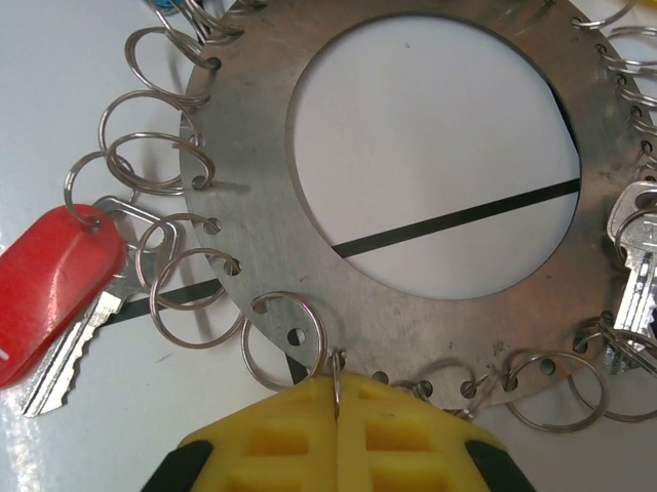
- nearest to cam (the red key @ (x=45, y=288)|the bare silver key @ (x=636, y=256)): red key
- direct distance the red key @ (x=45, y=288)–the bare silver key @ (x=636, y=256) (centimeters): 15
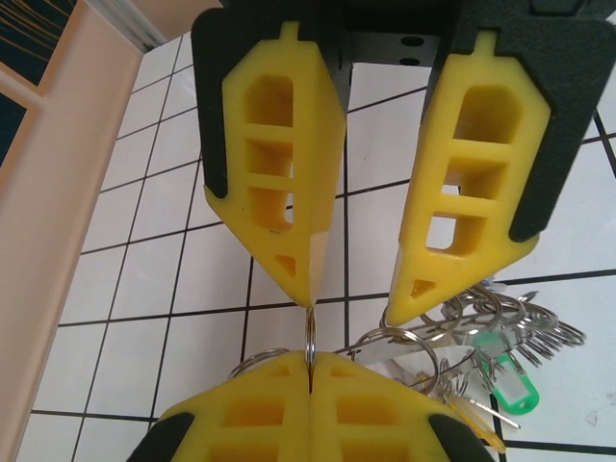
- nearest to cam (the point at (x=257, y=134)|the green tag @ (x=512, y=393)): point at (x=257, y=134)
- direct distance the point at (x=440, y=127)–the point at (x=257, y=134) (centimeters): 4
